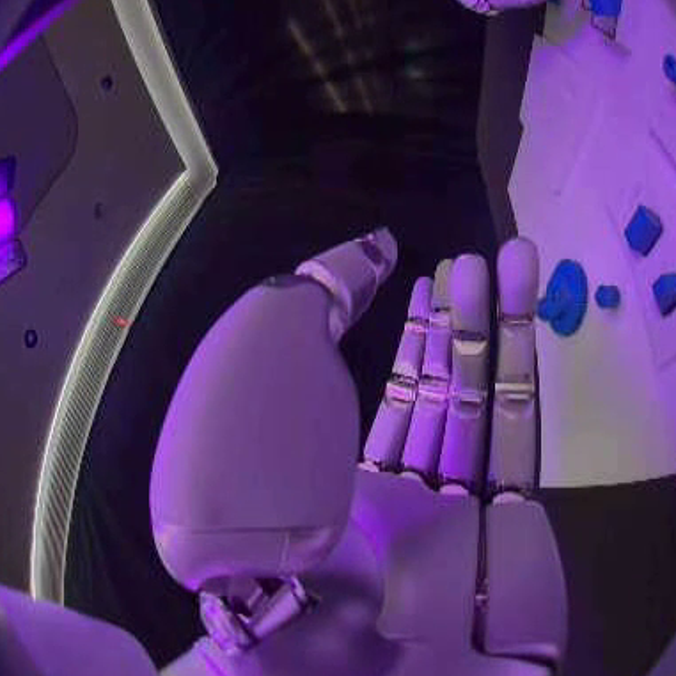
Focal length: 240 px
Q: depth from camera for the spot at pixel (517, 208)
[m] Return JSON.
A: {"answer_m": 0.297}
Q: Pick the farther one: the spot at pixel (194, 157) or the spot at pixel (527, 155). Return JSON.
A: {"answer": "spot at pixel (194, 157)"}
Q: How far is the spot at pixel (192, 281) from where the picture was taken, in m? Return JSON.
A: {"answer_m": 1.180}
